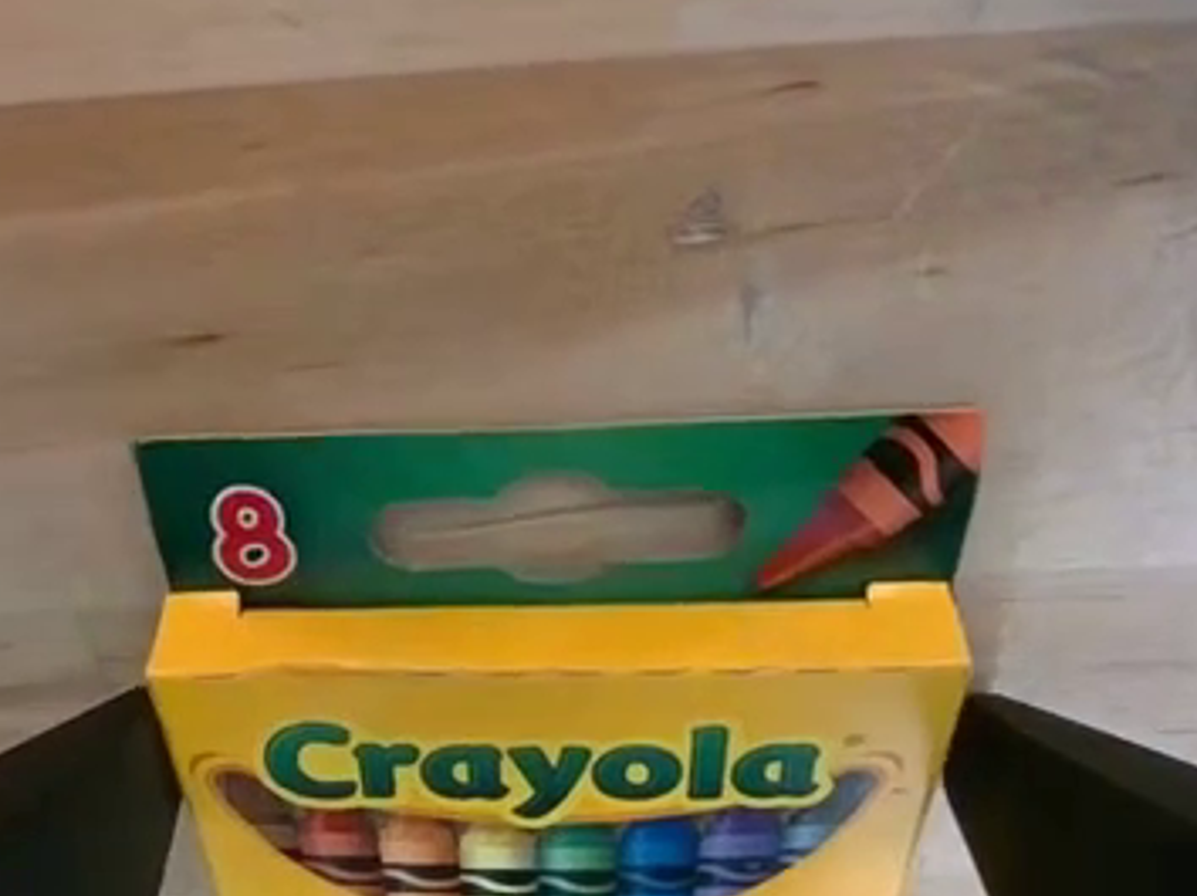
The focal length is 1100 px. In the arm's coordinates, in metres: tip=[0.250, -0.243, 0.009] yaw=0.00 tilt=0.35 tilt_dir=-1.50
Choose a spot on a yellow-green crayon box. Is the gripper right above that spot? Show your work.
Yellow-green crayon box: pixel (559, 836)
Spot straight below the gripper: (570, 735)
Error right in the image ≈ -0.002 m
Error up in the image ≈ -0.001 m
Image right, in the arm's axes = (cos(yaw), sin(yaw)) = (cos(0.00), sin(0.00)) = (1.000, 0.000)
Image up, in the arm's axes = (-sin(yaw), cos(yaw)) = (0.000, 1.000)
Move = error right · image right + error up · image up = -0.002 · (1.000, 0.000) + (-0.001) · (0.000, 1.000) = (-0.002, -0.001) m
Goal = tip + move = (0.250, -0.243) + (-0.002, -0.001) = (0.248, -0.244) m
Distance to move = √((-0.002)² + (-0.001)²) = 0.002 m
Lined up (within 0.02 m)? 0.002 < 0.02, so yes
